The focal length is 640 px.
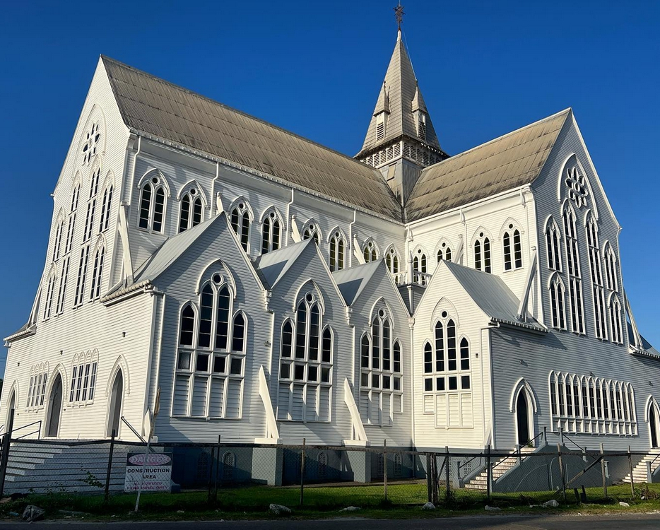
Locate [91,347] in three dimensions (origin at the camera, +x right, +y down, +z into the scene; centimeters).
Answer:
(-1114, 385, 3014)

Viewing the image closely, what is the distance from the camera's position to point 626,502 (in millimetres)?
21055

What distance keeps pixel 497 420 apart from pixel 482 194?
50.8 feet

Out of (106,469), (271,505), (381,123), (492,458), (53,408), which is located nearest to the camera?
(271,505)

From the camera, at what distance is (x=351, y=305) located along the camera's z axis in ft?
108

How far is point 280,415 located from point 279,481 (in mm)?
3406

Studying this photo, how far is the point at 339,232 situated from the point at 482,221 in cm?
908

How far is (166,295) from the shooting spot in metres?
26.5

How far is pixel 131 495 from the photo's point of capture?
19.1m

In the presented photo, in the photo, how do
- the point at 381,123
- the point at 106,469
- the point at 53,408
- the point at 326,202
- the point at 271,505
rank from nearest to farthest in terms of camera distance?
the point at 271,505, the point at 106,469, the point at 53,408, the point at 326,202, the point at 381,123

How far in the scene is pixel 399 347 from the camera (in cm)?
3546

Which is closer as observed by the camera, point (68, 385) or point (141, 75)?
point (68, 385)

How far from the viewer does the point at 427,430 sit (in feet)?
111

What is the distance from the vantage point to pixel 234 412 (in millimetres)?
27636

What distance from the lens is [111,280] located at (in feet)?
99.2

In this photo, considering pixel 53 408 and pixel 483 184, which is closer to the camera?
pixel 53 408

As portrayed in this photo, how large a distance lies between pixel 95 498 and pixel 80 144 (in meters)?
25.9

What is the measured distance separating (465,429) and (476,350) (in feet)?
13.0

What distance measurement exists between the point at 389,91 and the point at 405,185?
1307 centimetres

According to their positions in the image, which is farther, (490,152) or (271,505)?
(490,152)

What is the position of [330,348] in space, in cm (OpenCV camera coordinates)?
(2, 415, 3193)

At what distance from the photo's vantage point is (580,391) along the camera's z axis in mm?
37166

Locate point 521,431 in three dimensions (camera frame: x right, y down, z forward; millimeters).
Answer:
(9928, 8609, 33224)
